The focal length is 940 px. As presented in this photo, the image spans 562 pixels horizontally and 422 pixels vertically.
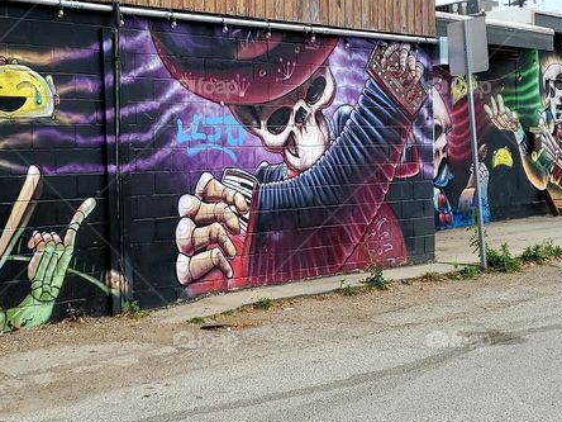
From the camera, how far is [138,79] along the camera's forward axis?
30.8 feet

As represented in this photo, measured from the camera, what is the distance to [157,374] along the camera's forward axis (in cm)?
722

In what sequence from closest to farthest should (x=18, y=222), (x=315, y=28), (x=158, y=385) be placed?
(x=158, y=385) < (x=18, y=222) < (x=315, y=28)

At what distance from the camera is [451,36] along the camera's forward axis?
12004 mm

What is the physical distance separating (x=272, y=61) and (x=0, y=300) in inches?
166

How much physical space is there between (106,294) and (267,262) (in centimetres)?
225

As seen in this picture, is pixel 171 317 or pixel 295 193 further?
pixel 295 193

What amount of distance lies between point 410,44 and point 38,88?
553 centimetres

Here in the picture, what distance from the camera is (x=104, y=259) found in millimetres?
9207

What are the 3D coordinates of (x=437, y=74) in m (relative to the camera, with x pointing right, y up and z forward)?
(2.58, 2.28, 15.94)

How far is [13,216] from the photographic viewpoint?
845cm

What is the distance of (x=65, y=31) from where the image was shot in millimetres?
8744

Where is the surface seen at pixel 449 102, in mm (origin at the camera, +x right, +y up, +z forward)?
(2809, 1833, 16115)

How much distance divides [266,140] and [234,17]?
4.71 feet

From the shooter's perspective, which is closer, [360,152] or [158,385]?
[158,385]

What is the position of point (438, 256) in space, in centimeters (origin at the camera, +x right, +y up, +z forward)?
(213, -61, 1325)

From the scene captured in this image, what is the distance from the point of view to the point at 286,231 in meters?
11.0

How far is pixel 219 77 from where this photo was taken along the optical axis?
1019 cm

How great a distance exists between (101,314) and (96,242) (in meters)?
0.71

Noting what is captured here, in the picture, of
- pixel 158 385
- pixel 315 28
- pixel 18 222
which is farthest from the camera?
pixel 315 28

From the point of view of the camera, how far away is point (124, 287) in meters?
9.37

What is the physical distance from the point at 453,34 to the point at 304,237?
128 inches
